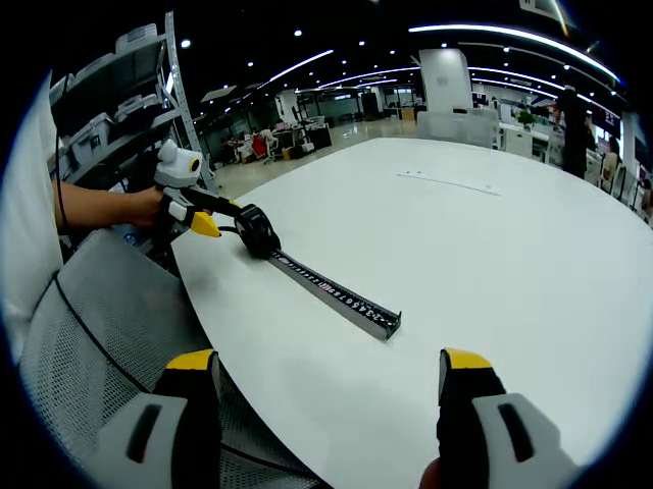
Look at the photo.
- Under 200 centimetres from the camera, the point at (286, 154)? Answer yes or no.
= No
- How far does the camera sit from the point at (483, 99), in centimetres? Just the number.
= 349.9
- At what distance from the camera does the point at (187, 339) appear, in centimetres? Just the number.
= 23.8
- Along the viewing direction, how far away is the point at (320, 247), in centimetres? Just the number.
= 35.6
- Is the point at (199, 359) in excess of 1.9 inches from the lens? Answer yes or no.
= Yes
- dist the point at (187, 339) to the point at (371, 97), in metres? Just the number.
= 7.178
